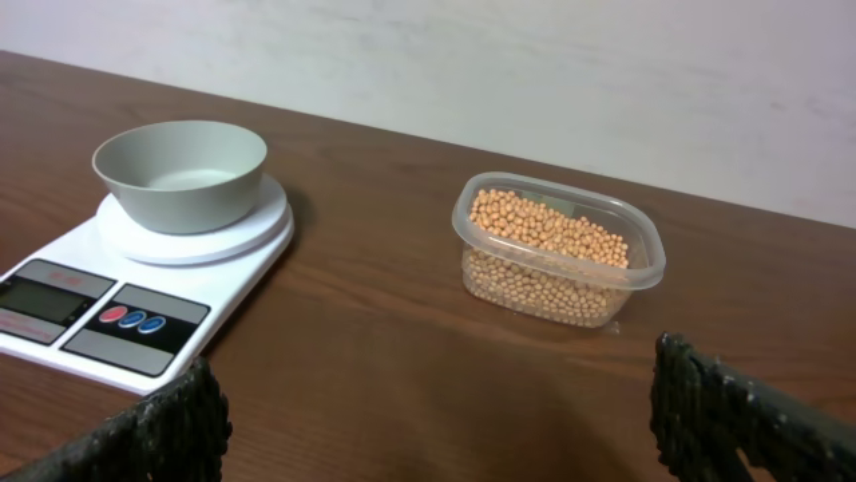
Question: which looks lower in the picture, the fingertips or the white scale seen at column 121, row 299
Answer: The fingertips

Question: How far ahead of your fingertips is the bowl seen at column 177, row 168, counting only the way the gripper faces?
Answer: About 12 inches

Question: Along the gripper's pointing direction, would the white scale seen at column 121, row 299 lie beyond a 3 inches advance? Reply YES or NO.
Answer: YES

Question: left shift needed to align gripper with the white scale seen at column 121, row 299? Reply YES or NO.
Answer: YES

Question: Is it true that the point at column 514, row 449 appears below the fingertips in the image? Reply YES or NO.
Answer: YES

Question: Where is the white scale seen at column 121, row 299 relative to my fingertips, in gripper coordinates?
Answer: 8 inches to the left, then 3 inches down, then 7 inches forward

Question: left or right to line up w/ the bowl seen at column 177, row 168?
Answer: Left

